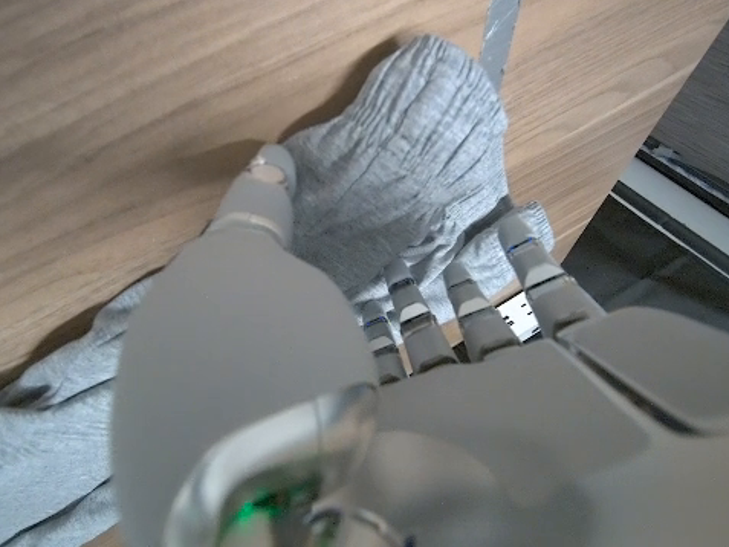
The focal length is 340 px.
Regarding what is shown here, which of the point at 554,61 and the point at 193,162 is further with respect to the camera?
the point at 554,61

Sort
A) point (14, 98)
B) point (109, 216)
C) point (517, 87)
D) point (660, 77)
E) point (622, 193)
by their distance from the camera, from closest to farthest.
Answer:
point (14, 98) → point (109, 216) → point (517, 87) → point (660, 77) → point (622, 193)

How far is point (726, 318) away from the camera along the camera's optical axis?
0.484 meters

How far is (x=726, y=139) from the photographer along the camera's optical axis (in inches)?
47.32

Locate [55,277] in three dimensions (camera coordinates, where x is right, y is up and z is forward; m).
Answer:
(-0.126, -0.001, 0.130)

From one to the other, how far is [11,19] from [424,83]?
0.111m

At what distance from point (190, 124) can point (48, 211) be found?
57 mm

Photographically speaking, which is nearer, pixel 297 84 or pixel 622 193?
pixel 297 84

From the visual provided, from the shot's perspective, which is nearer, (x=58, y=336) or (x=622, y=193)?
(x=58, y=336)

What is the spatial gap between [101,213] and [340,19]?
0.358 feet

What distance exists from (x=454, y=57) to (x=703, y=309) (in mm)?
592

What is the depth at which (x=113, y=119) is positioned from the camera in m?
0.107

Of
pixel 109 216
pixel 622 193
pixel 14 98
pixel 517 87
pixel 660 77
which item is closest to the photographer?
pixel 14 98

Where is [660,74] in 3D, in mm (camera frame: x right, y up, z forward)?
(214, 132, 267)

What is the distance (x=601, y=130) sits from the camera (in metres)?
0.280

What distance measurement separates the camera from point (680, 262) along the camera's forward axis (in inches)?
20.74

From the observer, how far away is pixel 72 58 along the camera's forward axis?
0.093 metres

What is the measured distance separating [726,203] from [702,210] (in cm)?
6.0

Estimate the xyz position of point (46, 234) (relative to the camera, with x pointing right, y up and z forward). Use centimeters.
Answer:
(-11.7, 1.3, 11.8)

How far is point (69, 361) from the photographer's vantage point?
12.8cm

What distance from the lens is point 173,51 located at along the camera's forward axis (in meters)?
0.103

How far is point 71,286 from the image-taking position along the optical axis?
0.447 feet

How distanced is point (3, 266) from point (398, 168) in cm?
14.9
